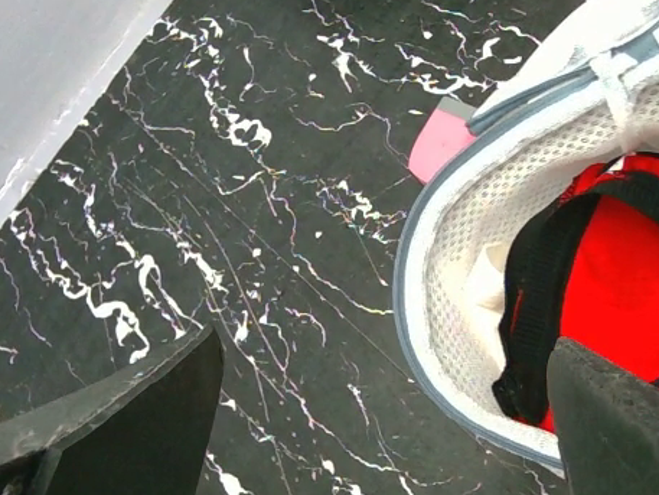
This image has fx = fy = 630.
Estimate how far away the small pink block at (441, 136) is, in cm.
36.8
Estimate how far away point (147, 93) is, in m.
0.528
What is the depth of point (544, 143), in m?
0.239
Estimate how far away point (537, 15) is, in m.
0.391
